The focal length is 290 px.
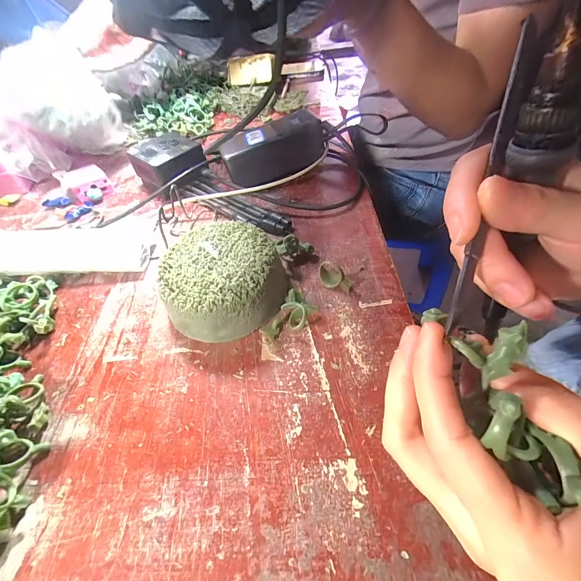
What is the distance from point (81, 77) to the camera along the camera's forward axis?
15.13 inches

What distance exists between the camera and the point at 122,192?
1.354 ft

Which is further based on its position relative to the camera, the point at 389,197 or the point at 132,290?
the point at 389,197

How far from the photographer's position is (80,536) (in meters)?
0.165

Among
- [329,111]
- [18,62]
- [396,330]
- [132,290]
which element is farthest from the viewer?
[329,111]

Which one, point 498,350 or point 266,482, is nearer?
point 498,350

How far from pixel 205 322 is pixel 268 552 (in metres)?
0.145

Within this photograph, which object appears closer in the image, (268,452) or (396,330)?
(268,452)

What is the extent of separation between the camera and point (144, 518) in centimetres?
16.7

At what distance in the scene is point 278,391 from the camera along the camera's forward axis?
208mm

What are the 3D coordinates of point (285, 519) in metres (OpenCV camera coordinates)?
(-0.003, 0.128, 0.161)

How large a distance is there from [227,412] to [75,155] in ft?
1.778

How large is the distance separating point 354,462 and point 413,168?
594 mm

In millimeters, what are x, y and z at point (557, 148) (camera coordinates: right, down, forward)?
(105, -56, 112)

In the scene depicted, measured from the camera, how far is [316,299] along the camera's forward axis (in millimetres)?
258

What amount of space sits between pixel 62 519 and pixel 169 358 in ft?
0.358

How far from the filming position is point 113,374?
229 millimetres

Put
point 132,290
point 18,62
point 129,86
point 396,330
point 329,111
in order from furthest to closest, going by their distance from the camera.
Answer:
point 129,86 → point 329,111 → point 18,62 → point 132,290 → point 396,330

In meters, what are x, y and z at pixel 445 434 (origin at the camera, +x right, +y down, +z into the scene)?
(0.054, 0.050, 0.099)

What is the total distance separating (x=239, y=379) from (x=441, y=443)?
148mm

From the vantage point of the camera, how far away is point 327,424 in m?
0.191

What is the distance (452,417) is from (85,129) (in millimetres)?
513

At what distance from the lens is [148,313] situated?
26.6 cm
